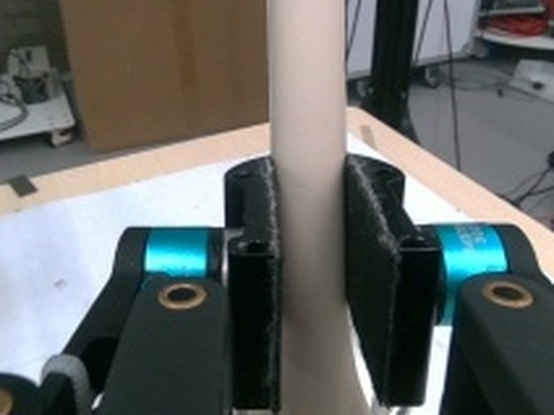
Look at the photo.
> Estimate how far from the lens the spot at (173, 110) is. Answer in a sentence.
That's 207 cm.
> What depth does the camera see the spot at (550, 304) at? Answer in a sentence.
The camera is 7 cm from the spot at (550, 304).
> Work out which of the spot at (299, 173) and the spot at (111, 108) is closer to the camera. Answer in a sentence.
The spot at (299, 173) is closest.
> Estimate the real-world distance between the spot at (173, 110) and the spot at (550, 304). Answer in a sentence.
I'd say 208 cm.
